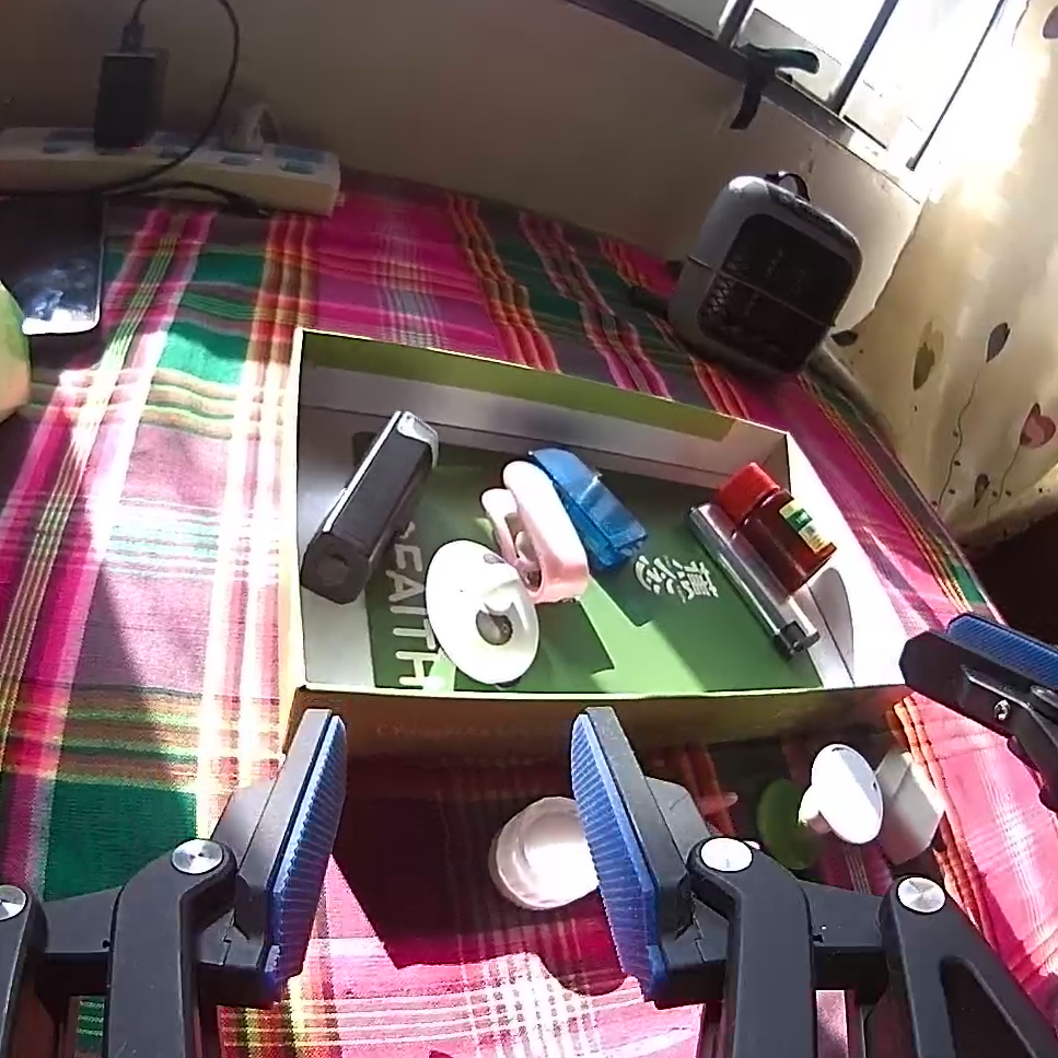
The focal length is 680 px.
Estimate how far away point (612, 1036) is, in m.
0.14
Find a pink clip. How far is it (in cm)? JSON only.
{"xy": [536, 537], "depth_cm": 21.5}
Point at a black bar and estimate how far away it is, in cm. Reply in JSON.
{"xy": [372, 504], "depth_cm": 19.3}
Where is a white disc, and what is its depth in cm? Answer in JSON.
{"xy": [485, 612], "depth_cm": 18.9}
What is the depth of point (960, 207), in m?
0.47
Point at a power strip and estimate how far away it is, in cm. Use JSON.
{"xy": [162, 165], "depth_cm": 34.2}
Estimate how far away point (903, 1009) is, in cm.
4.7
